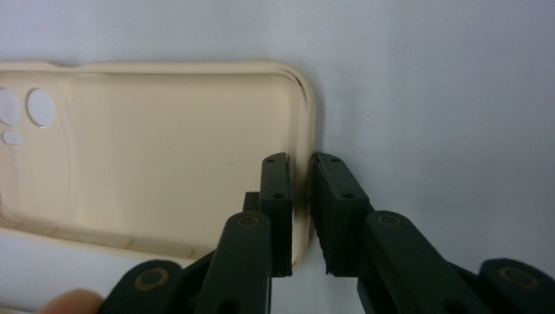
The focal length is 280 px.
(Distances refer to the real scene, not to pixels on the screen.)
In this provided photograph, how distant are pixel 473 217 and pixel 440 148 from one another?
27 millimetres

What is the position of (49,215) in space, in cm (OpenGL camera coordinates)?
(-11.4, -2.9, -14.1)

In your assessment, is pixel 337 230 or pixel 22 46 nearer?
pixel 337 230

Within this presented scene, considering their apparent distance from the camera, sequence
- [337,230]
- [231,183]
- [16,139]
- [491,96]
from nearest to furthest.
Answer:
[337,230]
[491,96]
[231,183]
[16,139]

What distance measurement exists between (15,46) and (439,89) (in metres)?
0.18

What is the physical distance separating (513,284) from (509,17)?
0.266 feet

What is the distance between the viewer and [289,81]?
0.324 ft

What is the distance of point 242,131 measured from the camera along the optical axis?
11.0 cm

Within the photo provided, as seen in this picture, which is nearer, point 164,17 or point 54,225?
point 164,17

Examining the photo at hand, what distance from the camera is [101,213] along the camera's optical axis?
134 mm

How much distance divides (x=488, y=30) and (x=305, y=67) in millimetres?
58

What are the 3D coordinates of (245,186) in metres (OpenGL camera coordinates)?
(-0.012, -0.012, -0.114)

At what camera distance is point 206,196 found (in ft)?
0.39

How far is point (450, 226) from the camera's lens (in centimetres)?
10.1

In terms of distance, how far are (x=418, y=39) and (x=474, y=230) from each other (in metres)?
0.07

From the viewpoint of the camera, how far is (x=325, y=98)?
102 mm

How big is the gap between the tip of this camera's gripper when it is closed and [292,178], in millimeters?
14

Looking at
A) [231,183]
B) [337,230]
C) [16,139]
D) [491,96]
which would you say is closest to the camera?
[337,230]

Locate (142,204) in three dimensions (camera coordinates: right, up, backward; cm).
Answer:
(-6.0, -2.2, -12.7)

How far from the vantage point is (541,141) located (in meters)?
0.09

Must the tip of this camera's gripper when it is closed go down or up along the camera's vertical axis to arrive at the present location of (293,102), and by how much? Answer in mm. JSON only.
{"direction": "up", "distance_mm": 26}

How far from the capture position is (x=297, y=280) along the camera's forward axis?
0.389ft

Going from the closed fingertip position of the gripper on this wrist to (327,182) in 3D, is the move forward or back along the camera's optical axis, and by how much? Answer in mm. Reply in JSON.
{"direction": "back", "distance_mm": 37}

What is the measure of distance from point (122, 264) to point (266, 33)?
0.13m

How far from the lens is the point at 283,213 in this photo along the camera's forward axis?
68 mm

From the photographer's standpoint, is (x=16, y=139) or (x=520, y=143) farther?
(x=16, y=139)

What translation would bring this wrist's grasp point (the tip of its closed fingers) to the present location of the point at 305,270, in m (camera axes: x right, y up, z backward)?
(0.002, -0.040, -0.004)
